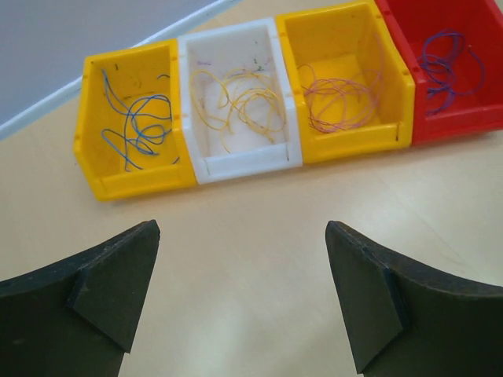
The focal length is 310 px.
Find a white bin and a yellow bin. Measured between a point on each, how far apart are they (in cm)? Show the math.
White bin: pixel (247, 46), depth ≈ 38.9 cm
Yellow bin: pixel (344, 41), depth ≈ 40.0 cm
Difference across the image ≈ 12.8 cm
Depth difference = 40.0 − 38.9 = 1.1 cm
Total distance = √(difference across the image² + depth difference²) = √(12.8² + 1.1²) = 12.8 cm
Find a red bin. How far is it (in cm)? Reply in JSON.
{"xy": [413, 20], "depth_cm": 37.8}
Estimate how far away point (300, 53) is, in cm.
41.0
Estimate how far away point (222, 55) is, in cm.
39.6
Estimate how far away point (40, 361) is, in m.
0.071
